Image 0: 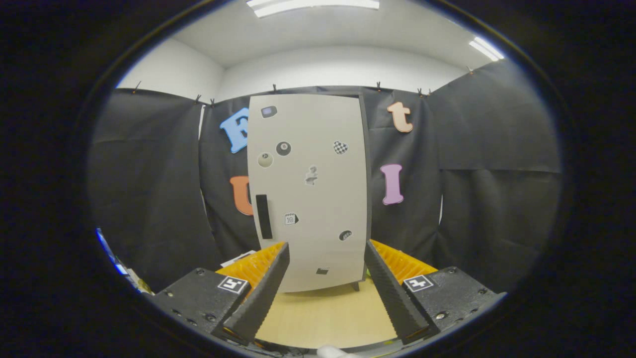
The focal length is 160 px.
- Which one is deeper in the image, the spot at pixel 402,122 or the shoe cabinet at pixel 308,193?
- the spot at pixel 402,122
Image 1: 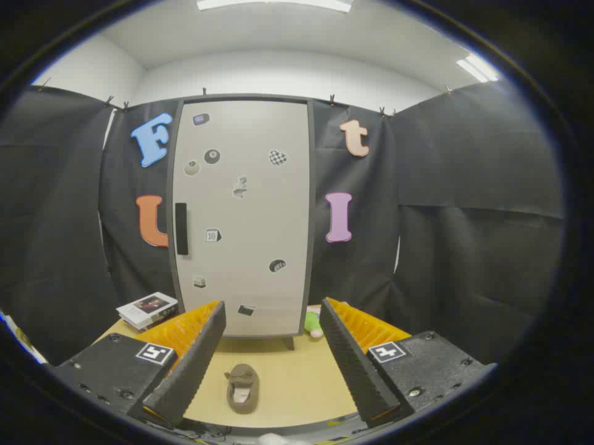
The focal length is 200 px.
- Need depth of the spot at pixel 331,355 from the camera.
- 22.9 in
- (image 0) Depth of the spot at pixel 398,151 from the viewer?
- 39.4 in
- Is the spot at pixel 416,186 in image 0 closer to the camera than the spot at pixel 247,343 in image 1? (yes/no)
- no
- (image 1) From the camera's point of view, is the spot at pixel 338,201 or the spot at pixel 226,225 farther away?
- the spot at pixel 338,201
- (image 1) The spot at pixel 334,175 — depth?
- 42.2 in
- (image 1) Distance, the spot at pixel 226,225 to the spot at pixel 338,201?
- 28.9 in
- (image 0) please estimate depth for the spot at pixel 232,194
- 39.1 in
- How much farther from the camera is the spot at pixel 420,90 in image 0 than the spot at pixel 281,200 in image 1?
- 16.7 in
